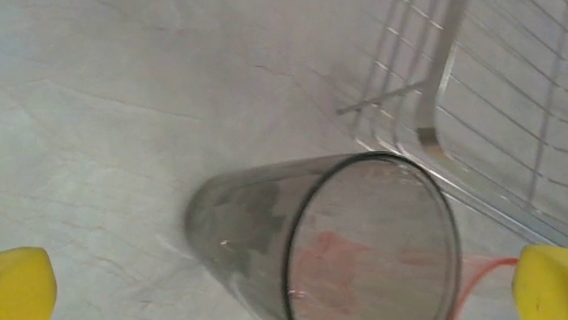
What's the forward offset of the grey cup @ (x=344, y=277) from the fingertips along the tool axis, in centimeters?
10.6cm.
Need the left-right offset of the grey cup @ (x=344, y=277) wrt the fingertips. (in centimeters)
3.4cm to the right.
